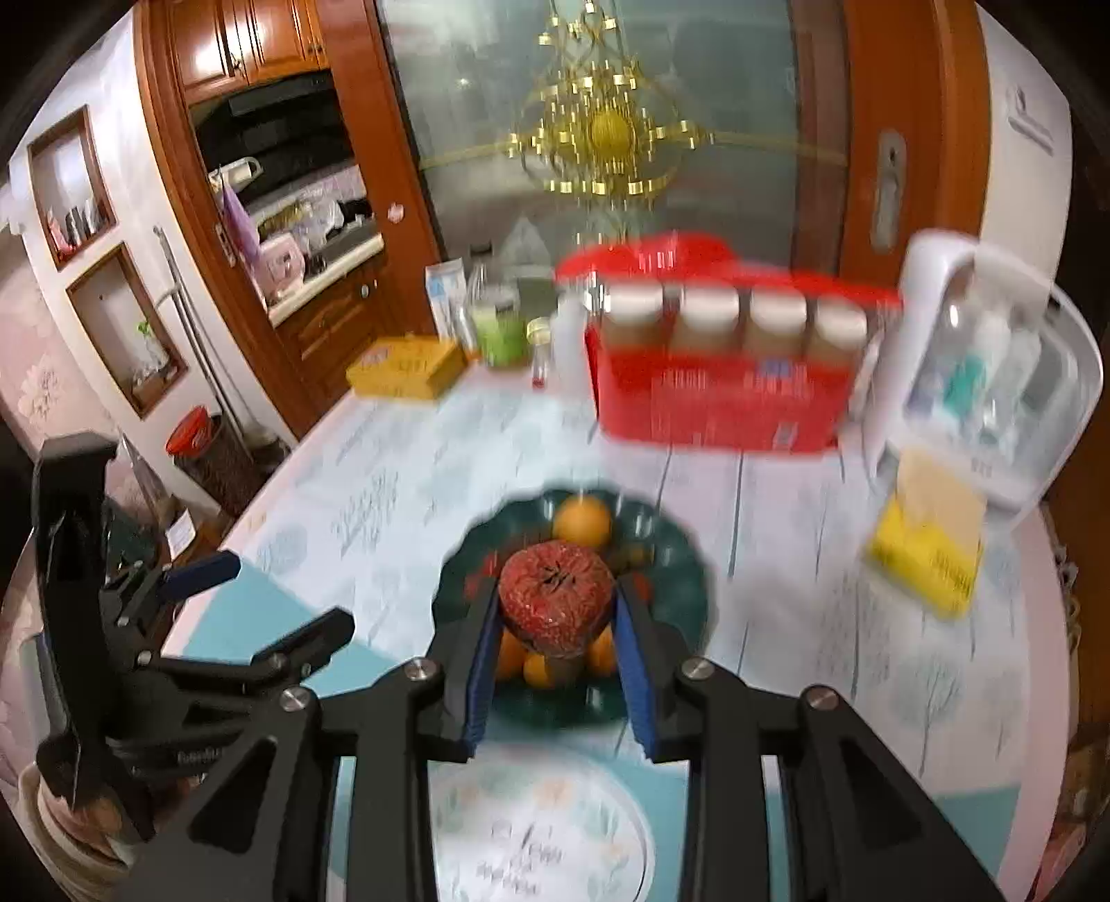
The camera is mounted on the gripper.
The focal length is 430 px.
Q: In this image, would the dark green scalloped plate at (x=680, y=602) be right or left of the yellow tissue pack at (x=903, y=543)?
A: left
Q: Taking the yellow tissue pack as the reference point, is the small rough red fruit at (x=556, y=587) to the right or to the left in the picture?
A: left
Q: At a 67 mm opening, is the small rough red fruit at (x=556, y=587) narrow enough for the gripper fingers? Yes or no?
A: yes
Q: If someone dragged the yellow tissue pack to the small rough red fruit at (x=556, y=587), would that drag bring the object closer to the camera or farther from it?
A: closer
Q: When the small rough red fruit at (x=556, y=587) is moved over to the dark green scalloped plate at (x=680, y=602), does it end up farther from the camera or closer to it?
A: farther
